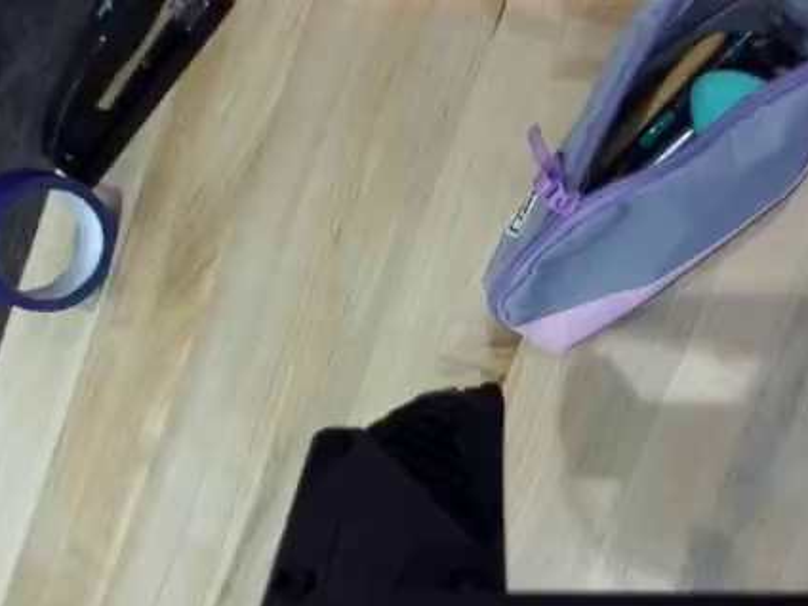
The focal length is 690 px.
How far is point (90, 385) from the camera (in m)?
0.529
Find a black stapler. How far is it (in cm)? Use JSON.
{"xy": [143, 37], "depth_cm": 48.3}
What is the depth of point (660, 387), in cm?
39.5
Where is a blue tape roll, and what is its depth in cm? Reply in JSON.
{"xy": [21, 181], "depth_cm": 45.2}
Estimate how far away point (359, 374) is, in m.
0.456
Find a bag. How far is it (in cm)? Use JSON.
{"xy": [601, 244], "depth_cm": 32.8}
